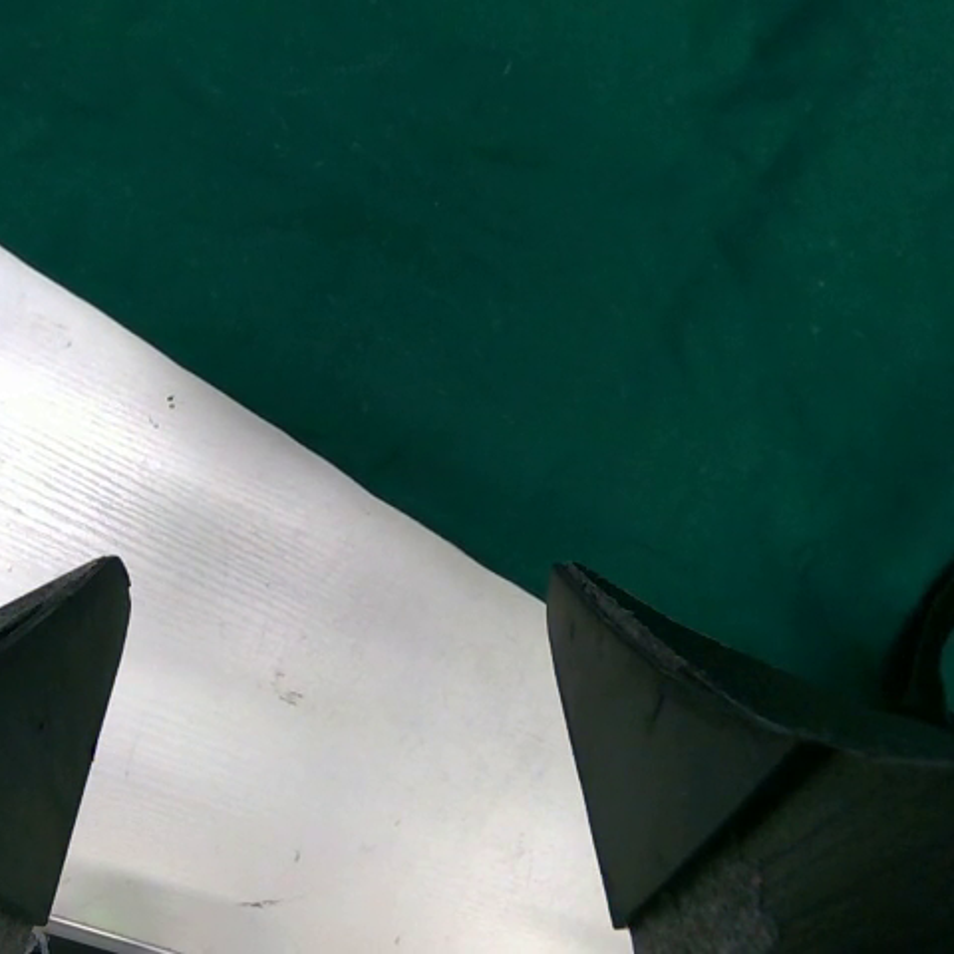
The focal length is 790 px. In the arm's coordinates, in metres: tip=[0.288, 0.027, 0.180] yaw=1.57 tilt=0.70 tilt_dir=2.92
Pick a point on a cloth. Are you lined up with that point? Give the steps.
Cloth: pixel (529, 239)
Going straight down, the gripper lands at: (282, 445)
Gap right in the image ≈ 0.097 m
Gap up in the image ≈ 0.079 m
Image right, in the arm's axes = (cos(yaw), sin(yaw)) = (cos(1.57), sin(1.57)) = (0.001, 1.000)
Image up, in the arm's axes = (-sin(yaw), cos(yaw)) = (-1.000, 0.001)
Move = gap right × image right + gap up × image up = 0.097 × (0.001, 1.000) + 0.079 × (-1.000, 0.001) = (-0.079, 0.097) m
Target = tip + move = (0.288, 0.027) + (-0.079, 0.097) = (0.209, 0.124) m
Distance to move = √((-0.079)² + 0.097²) = 0.125 m
Lined up (within 0.02 m)? 0.125 ≥ 0.02, so no
